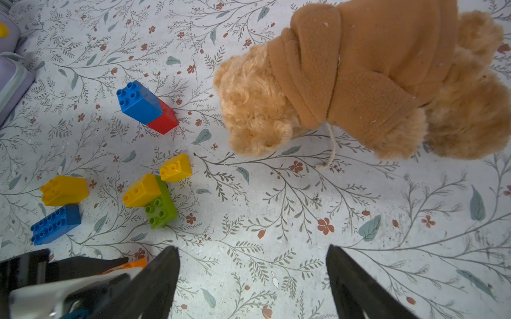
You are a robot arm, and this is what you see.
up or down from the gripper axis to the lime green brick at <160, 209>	down
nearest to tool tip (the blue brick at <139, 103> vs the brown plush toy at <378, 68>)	the brown plush toy
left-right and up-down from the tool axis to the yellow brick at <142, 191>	0.143 m left, 0.051 m down
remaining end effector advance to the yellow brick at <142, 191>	0.122 m
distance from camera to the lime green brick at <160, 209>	0.245 m
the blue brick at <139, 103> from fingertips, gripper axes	0.147 m left, 0.043 m up, 0.167 m forward
